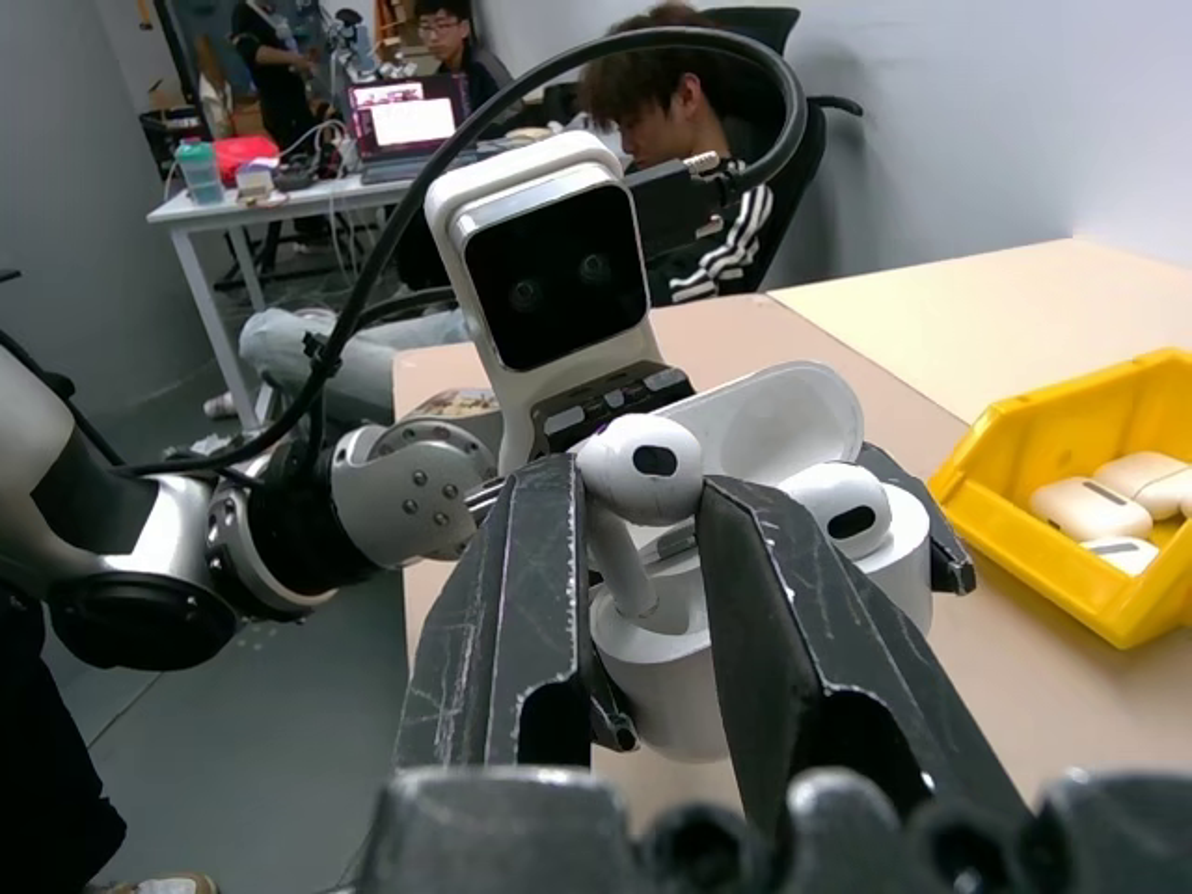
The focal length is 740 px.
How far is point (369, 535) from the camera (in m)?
0.272
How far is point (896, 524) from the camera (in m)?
0.119
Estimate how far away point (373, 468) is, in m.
0.264
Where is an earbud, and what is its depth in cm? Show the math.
Pixel: (842, 494)
Opposite edges: (812, 467), (883, 539)
Span in the image = √((883 - 812)² + (539 - 467)²) = 101 px
True span ≈ 1.5 cm
Distance from the camera = focal length · true span / span in the image = 740 · 1.5 / 101 = 11.0 cm
